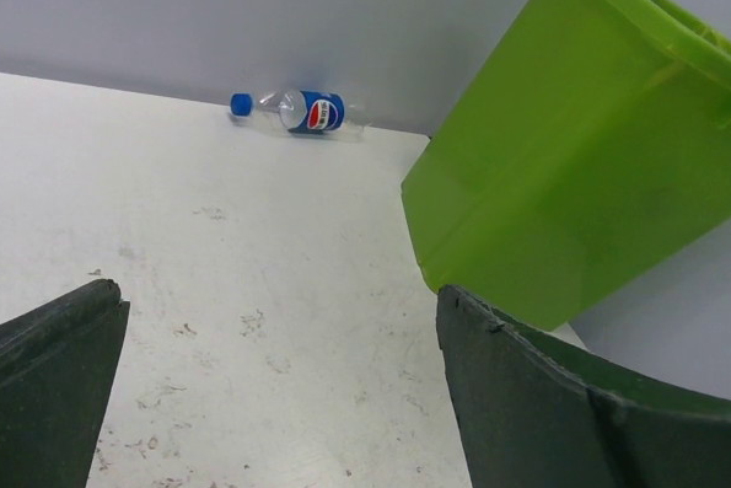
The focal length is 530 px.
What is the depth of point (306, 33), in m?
0.720
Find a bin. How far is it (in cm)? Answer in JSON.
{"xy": [622, 132], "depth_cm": 48.7}
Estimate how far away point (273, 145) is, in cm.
73.9
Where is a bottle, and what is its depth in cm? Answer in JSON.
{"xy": [289, 111], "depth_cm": 74.9}
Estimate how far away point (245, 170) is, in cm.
67.3
